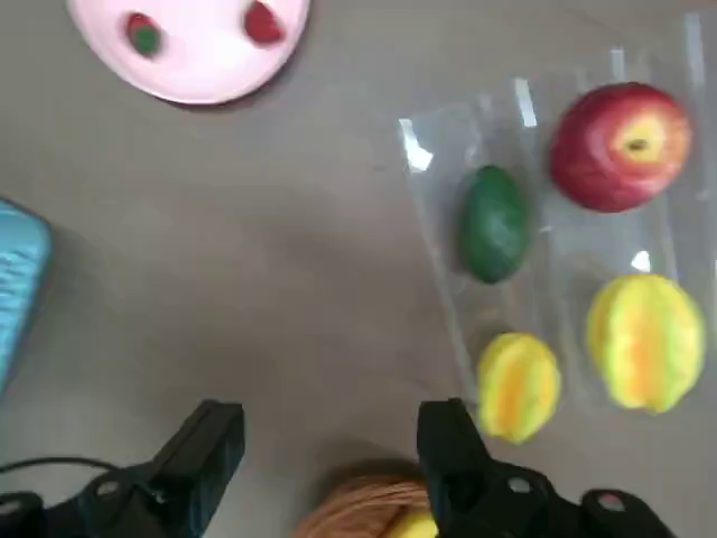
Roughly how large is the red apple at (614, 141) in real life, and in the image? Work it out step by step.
Actual size ≈ 7.6 cm
Edges: (575, 102), (662, 189)
Size in the image = √((662 - 575)² + (189 - 102)²) = 123 px
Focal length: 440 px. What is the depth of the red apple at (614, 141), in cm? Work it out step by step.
Distance = focal length × actual size / size in the image = 440 × 7.6 / 123 = 27.2 cm
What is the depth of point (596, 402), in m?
0.476
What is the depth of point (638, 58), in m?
0.392
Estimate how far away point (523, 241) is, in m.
0.352
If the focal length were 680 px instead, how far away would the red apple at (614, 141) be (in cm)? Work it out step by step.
Distance = focal length × actual size / size in the image = 680 × 7.6 / 123 = 42.0 cm
